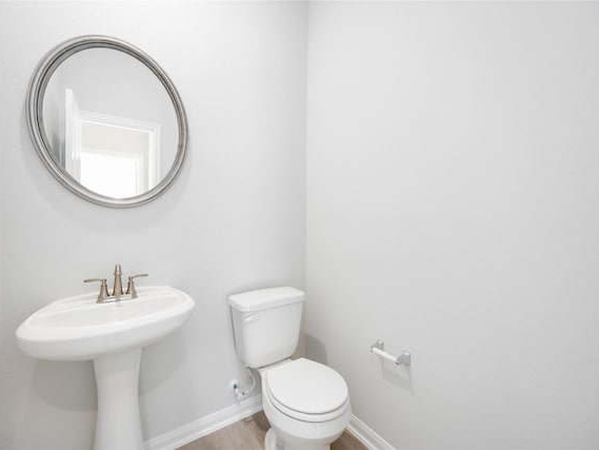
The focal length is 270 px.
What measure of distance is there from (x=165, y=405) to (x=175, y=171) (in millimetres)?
1159

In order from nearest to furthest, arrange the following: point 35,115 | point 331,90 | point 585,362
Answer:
1. point 585,362
2. point 35,115
3. point 331,90

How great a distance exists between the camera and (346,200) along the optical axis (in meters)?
1.53

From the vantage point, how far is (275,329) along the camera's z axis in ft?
4.82

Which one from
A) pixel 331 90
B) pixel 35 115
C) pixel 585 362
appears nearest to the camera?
pixel 585 362

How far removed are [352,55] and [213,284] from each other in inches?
56.4

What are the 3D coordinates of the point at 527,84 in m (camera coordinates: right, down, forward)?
(0.72, -0.44, 0.88)

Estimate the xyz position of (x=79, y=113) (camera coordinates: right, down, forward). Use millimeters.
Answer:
(-933, -472, 1129)

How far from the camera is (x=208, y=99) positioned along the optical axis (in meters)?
1.42

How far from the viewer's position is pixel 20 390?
3.40ft

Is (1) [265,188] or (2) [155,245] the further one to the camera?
(1) [265,188]

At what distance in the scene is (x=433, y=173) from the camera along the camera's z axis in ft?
3.74

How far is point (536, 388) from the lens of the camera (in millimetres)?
892

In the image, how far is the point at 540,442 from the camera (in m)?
0.89

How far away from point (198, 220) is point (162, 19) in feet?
3.18

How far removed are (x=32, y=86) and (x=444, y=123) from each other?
161cm

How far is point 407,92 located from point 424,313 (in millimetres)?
961

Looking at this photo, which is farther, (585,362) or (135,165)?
(135,165)

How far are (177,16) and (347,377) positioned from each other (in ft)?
6.84

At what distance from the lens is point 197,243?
4.62 ft

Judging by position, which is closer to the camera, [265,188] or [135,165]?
[135,165]

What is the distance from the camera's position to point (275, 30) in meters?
1.63

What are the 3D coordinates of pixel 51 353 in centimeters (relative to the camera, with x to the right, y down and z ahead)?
(-75, 39, 80)
